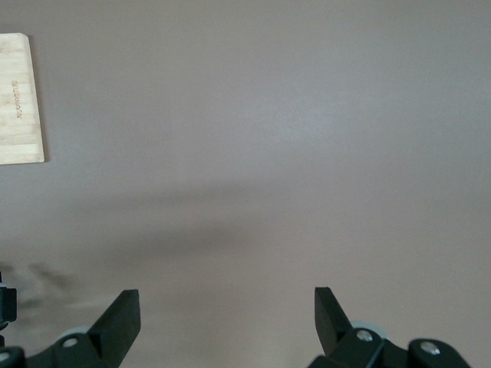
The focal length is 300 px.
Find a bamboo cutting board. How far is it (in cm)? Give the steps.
Position in the image: (21, 142)
Opposite edges: (15, 34), (22, 162)
Size in pixels = √((22 − 15)² + (162 − 34)²) = 128 px
Actual size ≈ 23.8 cm
Distance = focal length × actual size ÷ size in pixels = 300 × 23.8 ÷ 128 = 55.8 cm
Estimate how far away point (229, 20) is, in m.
0.545
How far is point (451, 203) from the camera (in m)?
0.577
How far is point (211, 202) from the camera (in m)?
0.588
